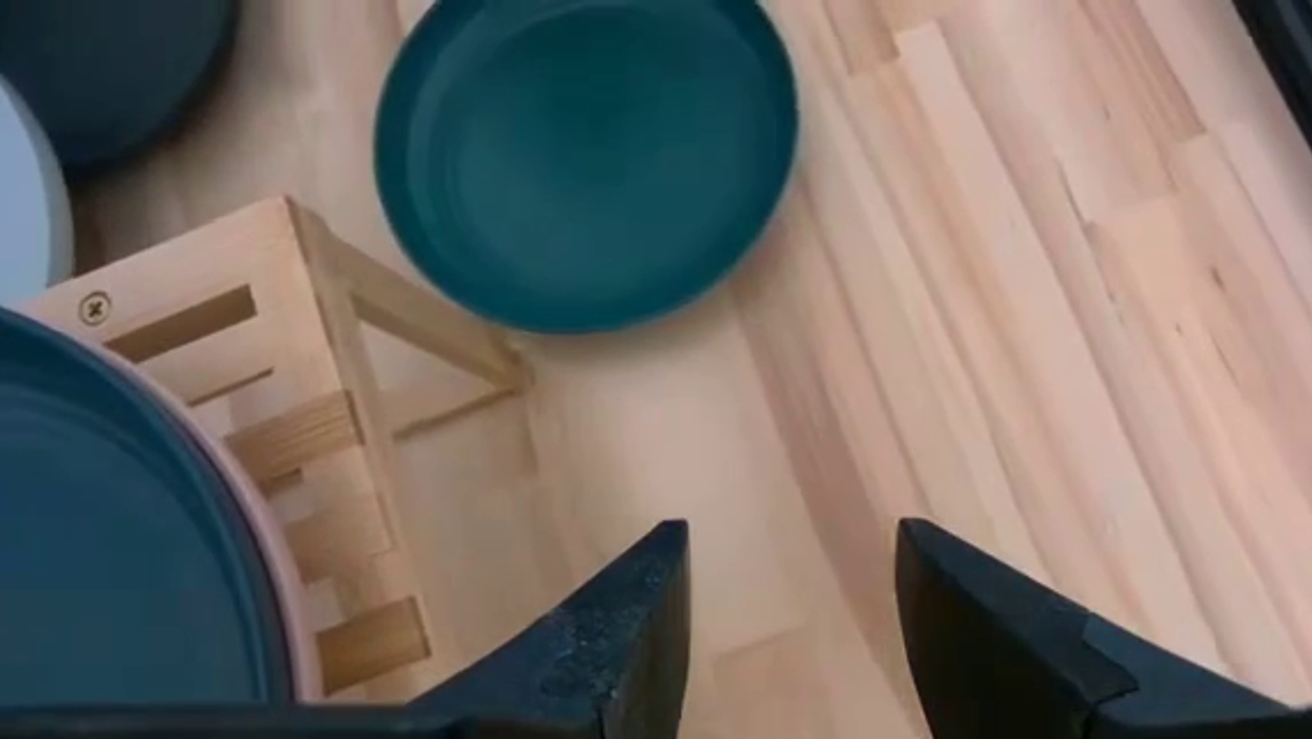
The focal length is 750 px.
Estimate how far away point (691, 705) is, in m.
0.329
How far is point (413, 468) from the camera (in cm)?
35.5
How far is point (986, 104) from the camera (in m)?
0.361
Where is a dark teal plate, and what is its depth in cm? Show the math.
Location: (585, 139)
Edges: (376, 165), (790, 165)
Apparent size = 790 - 376 = 414 px
Real size ~ 19.7 cm
Depth = focal length * real size / apparent size = 750 * 19.7 / 414 = 35.7 cm
